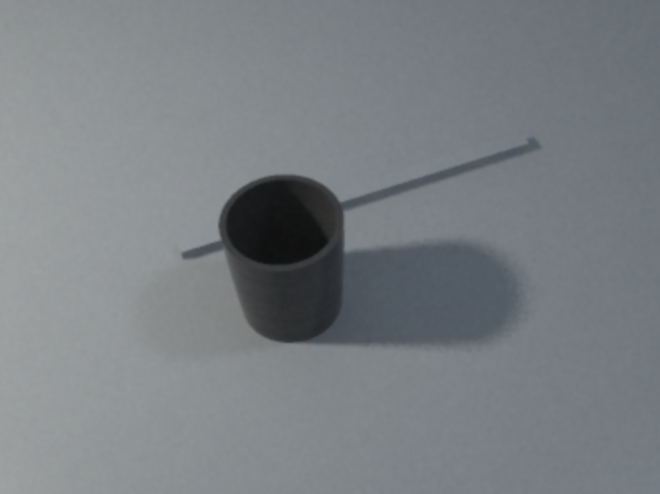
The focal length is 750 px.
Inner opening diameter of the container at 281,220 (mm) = 51
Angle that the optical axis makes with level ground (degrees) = 52
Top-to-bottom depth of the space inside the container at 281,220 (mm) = 62
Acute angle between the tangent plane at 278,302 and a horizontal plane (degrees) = 88
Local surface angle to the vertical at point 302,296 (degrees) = 1
